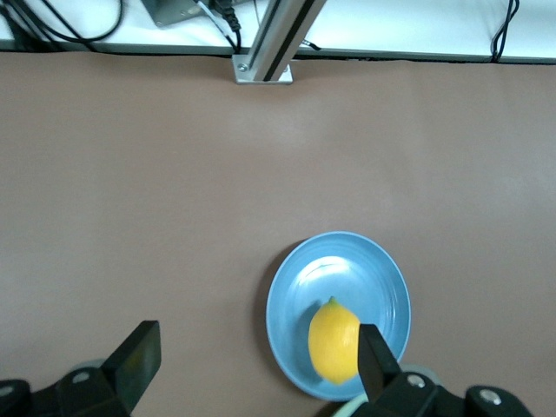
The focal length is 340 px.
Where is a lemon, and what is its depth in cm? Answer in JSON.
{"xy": [334, 326], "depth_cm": 35.8}
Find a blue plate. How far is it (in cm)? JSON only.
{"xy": [342, 265], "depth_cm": 43.7}
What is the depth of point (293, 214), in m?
0.435
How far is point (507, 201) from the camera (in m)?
0.571
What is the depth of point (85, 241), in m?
0.349
